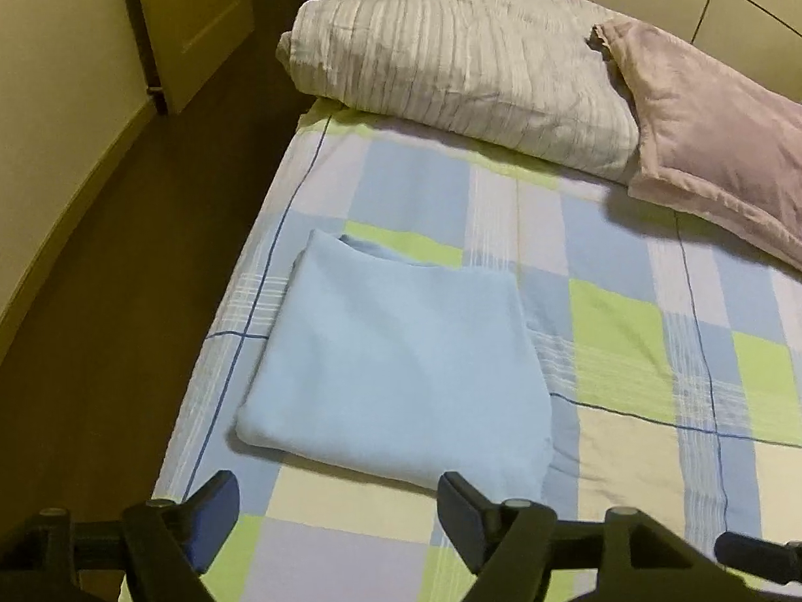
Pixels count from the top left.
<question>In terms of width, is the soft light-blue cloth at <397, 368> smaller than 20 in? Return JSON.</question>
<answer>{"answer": true}</answer>
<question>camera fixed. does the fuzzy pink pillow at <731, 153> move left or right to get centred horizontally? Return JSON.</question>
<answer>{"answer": "left"}</answer>
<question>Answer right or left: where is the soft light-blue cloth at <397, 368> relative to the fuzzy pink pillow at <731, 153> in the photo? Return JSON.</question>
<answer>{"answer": "left"}</answer>
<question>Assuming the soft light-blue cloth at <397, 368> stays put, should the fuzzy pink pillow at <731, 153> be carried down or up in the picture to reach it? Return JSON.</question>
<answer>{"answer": "down"}</answer>
